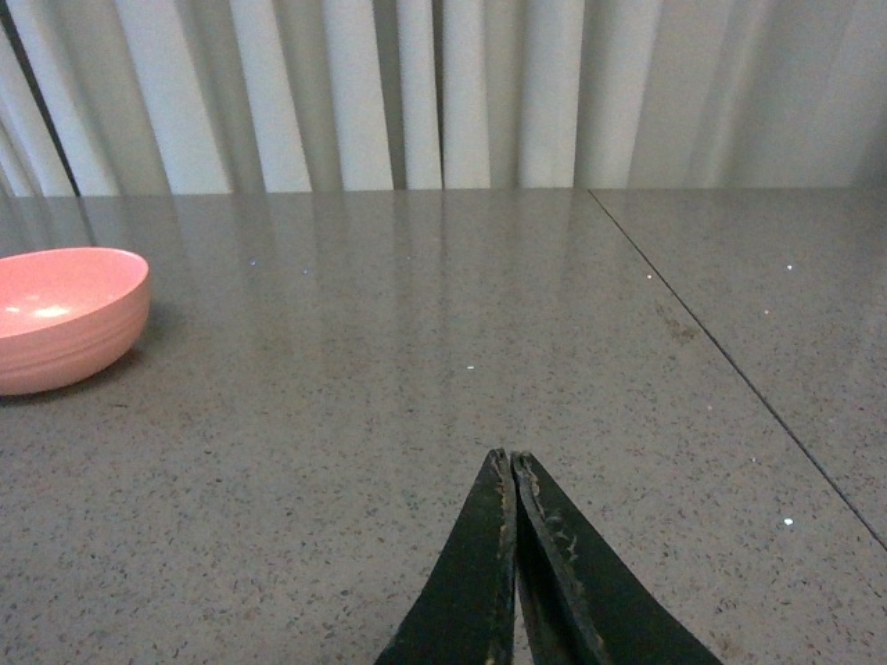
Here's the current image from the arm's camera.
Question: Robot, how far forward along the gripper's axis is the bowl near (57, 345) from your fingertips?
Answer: Roughly 17.2 centimeters.

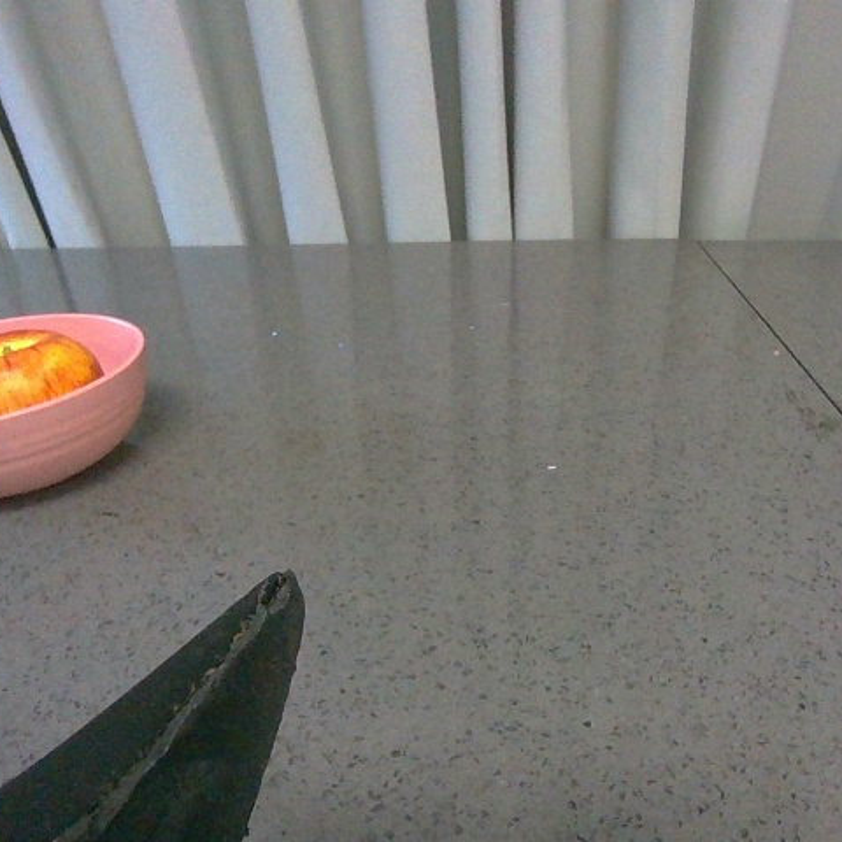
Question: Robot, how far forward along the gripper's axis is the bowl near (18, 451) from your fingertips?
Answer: Roughly 17.0 centimeters.

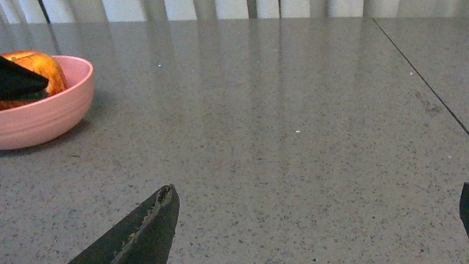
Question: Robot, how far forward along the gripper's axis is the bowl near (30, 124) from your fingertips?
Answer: Roughly 16.8 centimeters.

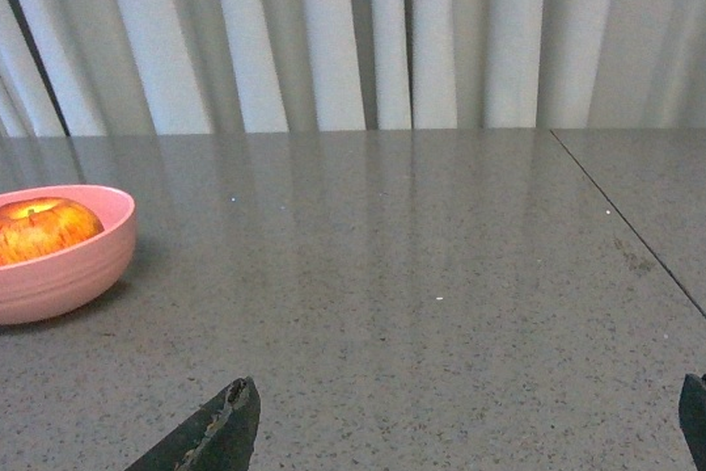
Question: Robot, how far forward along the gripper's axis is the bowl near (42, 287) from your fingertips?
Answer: Roughly 17.0 centimeters.

